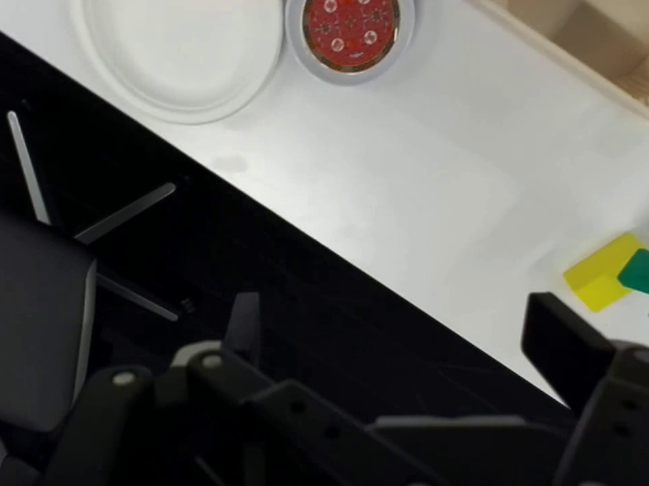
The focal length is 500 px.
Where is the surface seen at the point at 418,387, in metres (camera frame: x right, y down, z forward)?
(0.267, 0.414, 1.431)

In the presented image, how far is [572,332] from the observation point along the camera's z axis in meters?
0.135

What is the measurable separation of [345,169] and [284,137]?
55mm

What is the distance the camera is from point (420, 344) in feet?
4.471

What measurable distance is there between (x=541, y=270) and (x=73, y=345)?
2.410 feet

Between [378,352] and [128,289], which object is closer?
[128,289]

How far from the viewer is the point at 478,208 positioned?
1.328 feet

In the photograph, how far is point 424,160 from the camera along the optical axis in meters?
0.390

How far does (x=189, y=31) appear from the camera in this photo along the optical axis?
35.6cm

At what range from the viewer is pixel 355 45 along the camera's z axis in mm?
350

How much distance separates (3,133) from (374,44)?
3.965ft

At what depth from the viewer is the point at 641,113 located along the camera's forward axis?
1.005ft

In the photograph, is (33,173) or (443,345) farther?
(443,345)

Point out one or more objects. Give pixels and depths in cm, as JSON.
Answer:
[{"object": "white table", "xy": [405, 182], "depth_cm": 39.9}, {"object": "yellow block", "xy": [601, 270], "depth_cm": 40.0}]

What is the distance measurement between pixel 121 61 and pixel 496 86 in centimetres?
27.5

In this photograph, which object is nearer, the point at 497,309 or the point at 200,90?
the point at 200,90

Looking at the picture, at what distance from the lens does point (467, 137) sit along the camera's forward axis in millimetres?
379

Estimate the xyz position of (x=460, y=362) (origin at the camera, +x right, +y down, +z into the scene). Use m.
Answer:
(0.373, 0.330, 1.379)
